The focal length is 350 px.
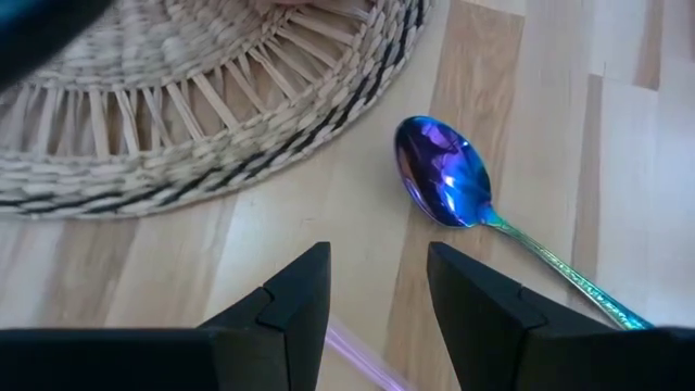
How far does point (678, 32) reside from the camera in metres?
0.220

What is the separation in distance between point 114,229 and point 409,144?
0.478ft

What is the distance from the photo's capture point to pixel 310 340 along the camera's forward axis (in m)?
0.075

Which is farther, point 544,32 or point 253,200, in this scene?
point 544,32

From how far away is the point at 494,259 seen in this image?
0.181 m

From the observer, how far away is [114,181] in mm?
164

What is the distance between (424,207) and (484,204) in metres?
0.032

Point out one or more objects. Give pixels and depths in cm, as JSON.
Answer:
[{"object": "iridescent spoon", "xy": [443, 187], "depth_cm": 16.4}]

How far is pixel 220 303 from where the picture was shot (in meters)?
0.164

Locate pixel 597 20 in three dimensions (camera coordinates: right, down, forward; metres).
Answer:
(0.154, -0.111, 0.216)

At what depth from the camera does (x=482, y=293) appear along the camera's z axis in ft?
0.235

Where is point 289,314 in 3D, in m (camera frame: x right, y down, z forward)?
(-0.011, 0.021, 0.063)

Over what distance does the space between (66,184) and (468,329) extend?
7.21 inches

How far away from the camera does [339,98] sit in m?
0.187

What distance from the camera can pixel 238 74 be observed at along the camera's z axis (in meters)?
0.185

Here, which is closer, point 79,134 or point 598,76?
point 79,134

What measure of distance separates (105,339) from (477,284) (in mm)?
66
